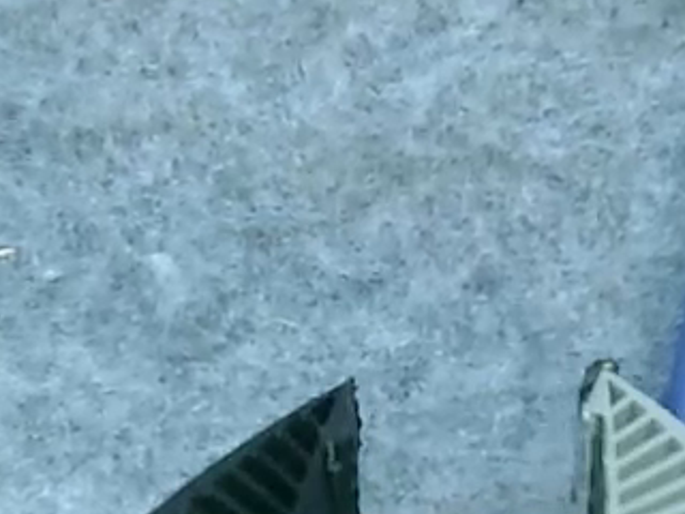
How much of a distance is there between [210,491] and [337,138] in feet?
0.165

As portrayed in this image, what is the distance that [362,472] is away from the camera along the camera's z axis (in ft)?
0.450

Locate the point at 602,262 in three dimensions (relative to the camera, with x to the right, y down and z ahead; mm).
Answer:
(34, 1, 124)

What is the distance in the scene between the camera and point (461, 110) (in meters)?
0.125

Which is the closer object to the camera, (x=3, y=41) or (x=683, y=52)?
(x=683, y=52)

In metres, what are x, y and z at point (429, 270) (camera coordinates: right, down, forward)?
(0.012, 0.002, 0.130)

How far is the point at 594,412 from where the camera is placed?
0.115 m

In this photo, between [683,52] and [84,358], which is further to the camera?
[84,358]

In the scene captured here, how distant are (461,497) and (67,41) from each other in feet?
0.273

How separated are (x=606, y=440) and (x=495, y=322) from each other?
2.6cm

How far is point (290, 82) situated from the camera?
0.130m

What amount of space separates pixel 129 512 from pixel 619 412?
7.6cm

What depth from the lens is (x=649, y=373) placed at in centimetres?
12.5

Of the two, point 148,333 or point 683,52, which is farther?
point 148,333

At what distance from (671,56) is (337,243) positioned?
4.9cm

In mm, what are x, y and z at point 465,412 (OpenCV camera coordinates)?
(17, 21, 132)

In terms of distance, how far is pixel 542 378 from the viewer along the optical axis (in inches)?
5.07

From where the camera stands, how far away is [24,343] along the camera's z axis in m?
0.146

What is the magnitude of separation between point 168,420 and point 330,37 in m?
0.060

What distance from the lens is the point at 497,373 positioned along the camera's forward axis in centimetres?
13.0

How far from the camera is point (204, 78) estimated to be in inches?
5.20
